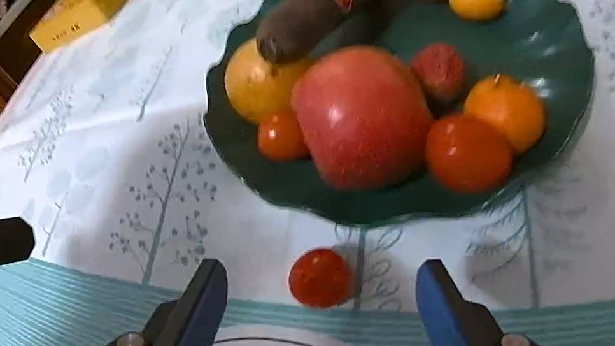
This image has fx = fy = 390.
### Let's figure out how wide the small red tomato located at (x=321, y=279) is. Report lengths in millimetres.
About 27 millimetres.

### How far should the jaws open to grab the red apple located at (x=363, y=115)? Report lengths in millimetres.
About 53 millimetres.

